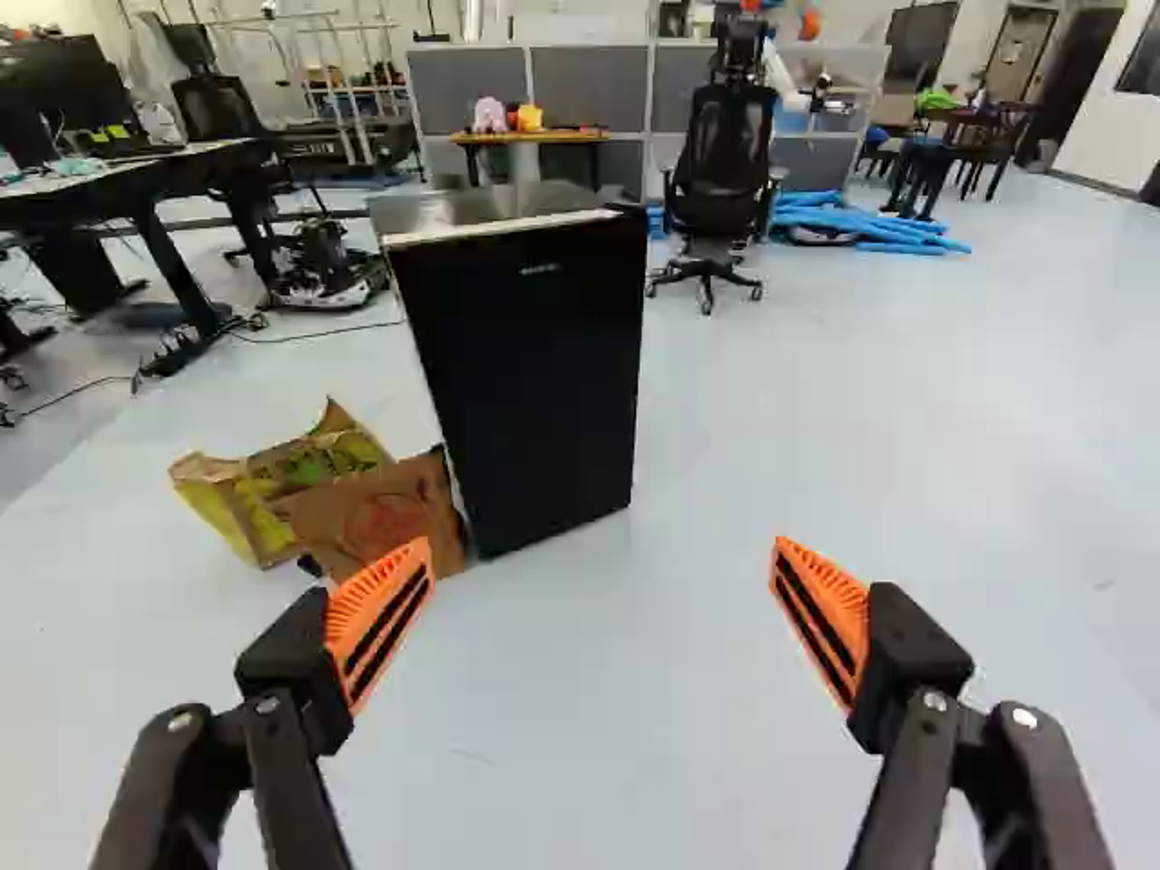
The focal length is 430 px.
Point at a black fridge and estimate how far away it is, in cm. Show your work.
Location: (526, 390)
Edges: (426, 380), (640, 312)
Size in pixels = sqrt((640 - 426)**2 + (380 - 312)**2) = 225 px
Physical size ~ 43.8 cm
Depth = focal length * physical size / size in pixels = 430 * 43.8 / 225 = 83.7 cm
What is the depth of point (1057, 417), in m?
1.63
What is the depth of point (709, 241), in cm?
253.3
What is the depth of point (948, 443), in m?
1.51
